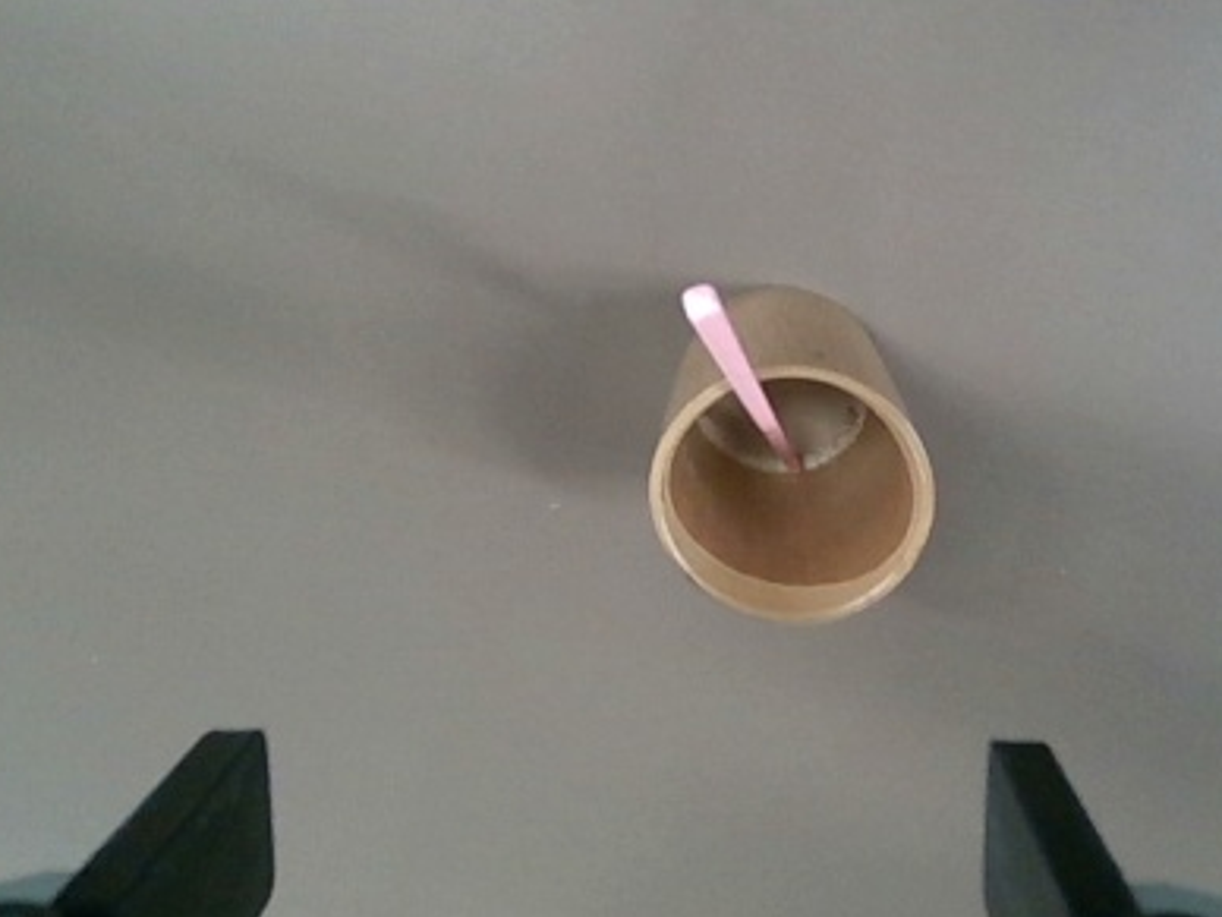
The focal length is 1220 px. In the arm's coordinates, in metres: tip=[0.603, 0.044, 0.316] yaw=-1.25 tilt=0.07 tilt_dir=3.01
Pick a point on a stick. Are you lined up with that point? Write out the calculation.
Stick: at (738, 370)
Going straight down, the gripper lands at: (695, 410)
Error right in the image ≈ 0.014 m
Error up in the image ≈ 0.019 m
Image right, in the arm's axes = (cos(yaw), sin(yaw)) = (cos(-1.25), sin(-1.25)) = (0.315, -0.949)
Image up, in the arm's axes = (-sin(yaw), cos(yaw)) = (0.949, 0.315)
Move = error right · image right + error up · image up = 0.014 · (0.315, -0.949) + 0.019 · (0.949, 0.315) = (0.022, -0.007) m
New position = tip + move = (0.603, 0.044) + (0.022, -0.007) = (0.625, 0.037) m
Length of the move = √(0.022² + (-0.007)²) = 0.023 m
Lined up (within 0.02 m)? 0.023 ≥ 0.02, so no
